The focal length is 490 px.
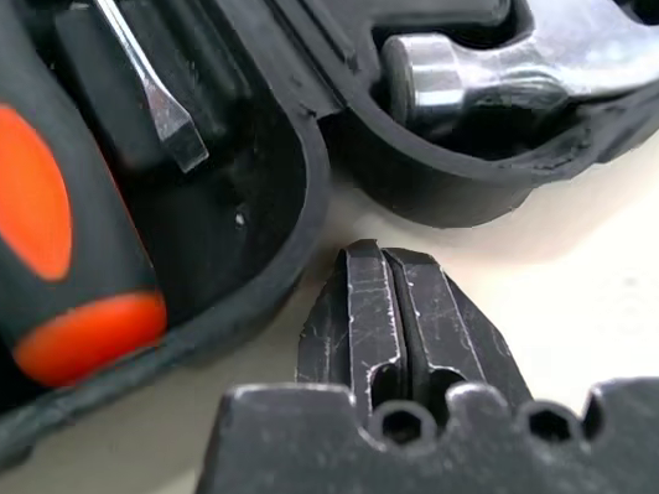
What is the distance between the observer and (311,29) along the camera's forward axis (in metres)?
0.097

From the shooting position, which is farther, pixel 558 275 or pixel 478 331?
pixel 558 275

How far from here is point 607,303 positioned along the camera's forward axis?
10.8cm

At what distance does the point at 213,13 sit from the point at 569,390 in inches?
4.14

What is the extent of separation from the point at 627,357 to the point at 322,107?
83mm

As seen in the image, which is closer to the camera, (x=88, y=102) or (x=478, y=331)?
(x=478, y=331)

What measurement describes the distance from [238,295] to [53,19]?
0.080m

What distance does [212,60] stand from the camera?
0.099 meters

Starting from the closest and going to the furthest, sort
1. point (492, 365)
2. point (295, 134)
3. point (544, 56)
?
point (492, 365) < point (295, 134) < point (544, 56)

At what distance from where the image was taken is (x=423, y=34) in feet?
0.359

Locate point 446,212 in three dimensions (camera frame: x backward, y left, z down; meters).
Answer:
(-0.097, -0.023, -0.007)

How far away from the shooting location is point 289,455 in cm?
4.7

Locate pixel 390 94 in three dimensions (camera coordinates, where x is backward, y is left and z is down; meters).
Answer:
(-0.100, -0.013, -0.032)

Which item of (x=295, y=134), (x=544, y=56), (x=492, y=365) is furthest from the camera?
(x=544, y=56)

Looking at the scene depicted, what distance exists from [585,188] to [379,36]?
6.5 centimetres

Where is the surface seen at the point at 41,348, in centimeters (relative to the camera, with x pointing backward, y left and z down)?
(-7.0, 4.1, 1.4)

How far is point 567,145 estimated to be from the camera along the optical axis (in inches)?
3.70

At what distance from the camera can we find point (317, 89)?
0.091 meters

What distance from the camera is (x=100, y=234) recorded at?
0.256 feet

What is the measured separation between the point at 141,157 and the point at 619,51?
0.109 metres

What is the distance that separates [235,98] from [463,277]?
0.061m

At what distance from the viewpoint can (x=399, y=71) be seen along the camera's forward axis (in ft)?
0.331

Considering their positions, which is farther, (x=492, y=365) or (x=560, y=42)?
(x=560, y=42)
